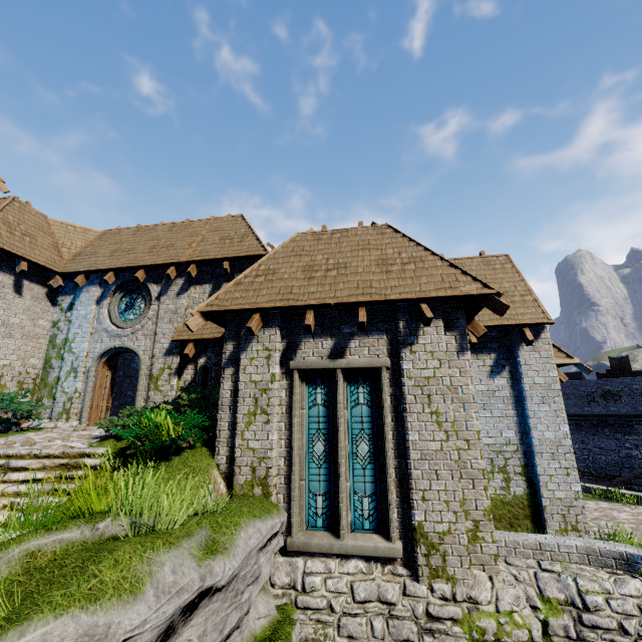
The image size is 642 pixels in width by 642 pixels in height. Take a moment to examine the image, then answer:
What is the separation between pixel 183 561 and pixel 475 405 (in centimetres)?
593

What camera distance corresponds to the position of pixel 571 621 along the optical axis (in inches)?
245

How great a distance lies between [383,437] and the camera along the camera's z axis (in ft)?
23.0

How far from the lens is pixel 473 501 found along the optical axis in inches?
253

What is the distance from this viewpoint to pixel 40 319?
12617 mm

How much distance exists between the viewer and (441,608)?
228 inches

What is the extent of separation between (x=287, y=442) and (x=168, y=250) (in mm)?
9731

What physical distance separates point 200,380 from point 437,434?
8.00 meters

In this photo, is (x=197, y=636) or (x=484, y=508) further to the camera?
(x=484, y=508)

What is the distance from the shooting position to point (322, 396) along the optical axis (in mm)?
7621

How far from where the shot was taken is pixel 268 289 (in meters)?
8.32

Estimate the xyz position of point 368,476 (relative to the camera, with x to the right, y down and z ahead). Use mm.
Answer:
(1040, 3405, 7008)

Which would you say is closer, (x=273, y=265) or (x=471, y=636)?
(x=471, y=636)

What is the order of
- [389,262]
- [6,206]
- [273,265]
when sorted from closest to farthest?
[389,262] → [273,265] → [6,206]

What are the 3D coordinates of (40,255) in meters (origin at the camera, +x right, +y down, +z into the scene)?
(-10.97, -2.57, 12.56)

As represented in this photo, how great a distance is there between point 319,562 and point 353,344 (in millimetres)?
4551

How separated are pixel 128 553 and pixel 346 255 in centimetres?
759

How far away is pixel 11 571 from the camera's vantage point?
3.47 metres

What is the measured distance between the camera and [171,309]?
39.5 ft

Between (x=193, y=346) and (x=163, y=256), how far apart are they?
4179 mm

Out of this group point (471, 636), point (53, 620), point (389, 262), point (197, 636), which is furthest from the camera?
point (389, 262)

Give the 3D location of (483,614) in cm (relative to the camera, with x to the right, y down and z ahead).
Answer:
(287, 520, 569)

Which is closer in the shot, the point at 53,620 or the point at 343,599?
the point at 53,620
